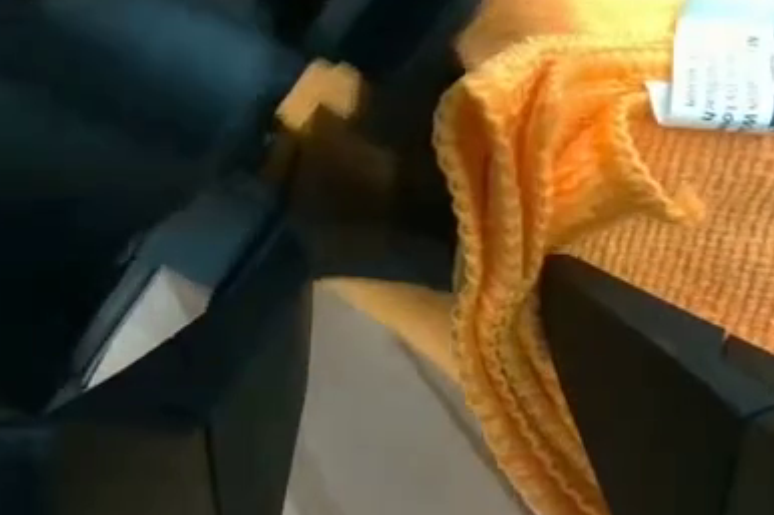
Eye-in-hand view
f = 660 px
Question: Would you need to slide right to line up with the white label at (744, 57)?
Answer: Yes

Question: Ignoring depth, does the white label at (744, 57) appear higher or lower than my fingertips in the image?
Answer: Higher

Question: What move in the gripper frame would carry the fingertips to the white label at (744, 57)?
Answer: Right by 2.0 inches, then up by 1.4 inches, then forward by 0.6 inches

